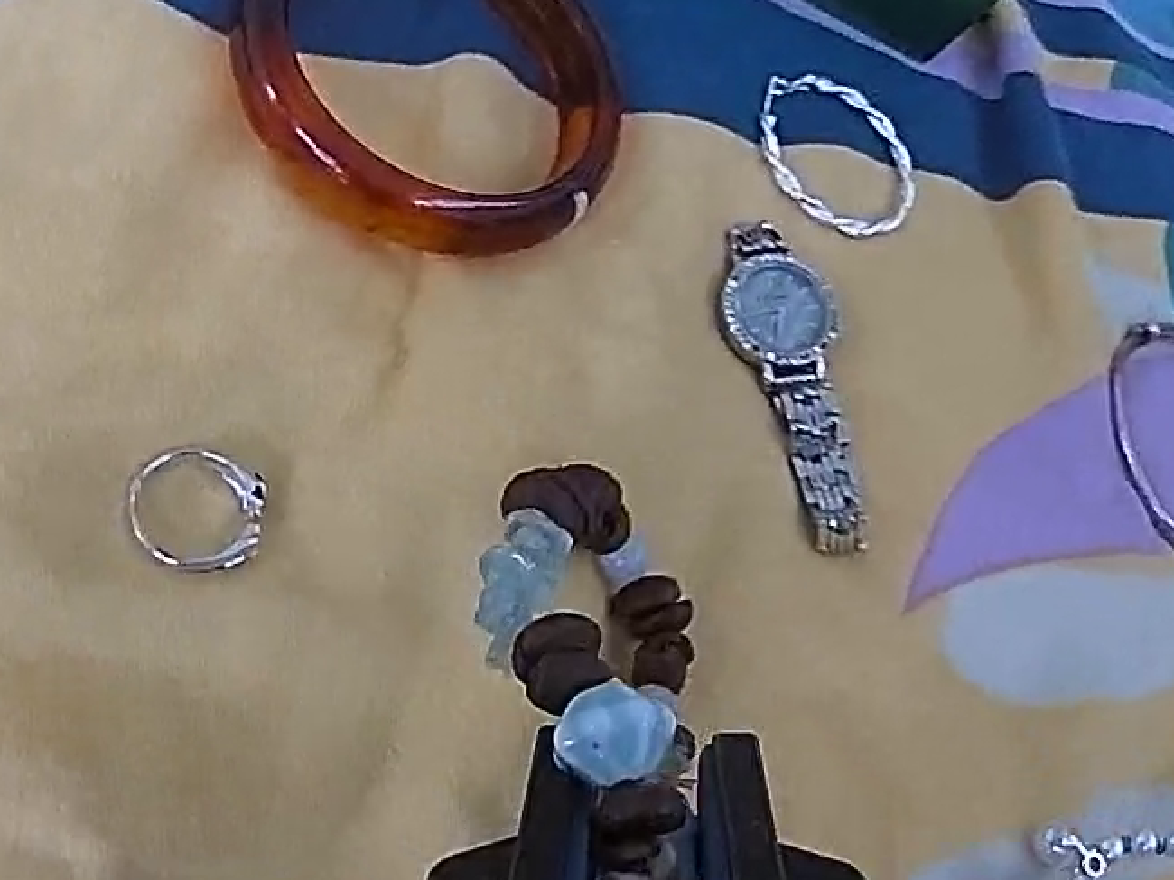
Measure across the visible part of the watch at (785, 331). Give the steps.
Physical size ≈ 6.3 cm
Opposite edges: (739, 224), (866, 517)
Size in pixels = sqrt((866 - 739)^2 + (517 - 224)^2) = 319 px
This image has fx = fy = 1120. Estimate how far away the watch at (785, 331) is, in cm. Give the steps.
Distance from the camera = focal length * physical size / size in pixels = 1120 * 6.3 / 319 = 22.1 cm
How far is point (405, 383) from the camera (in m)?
0.172
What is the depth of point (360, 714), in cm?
15.0
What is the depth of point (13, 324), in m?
0.145
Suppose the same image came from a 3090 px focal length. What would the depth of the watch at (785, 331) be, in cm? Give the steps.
Distance from the camera = focal length * physical size / size in pixels = 3090 * 6.3 / 319 = 61.0 cm
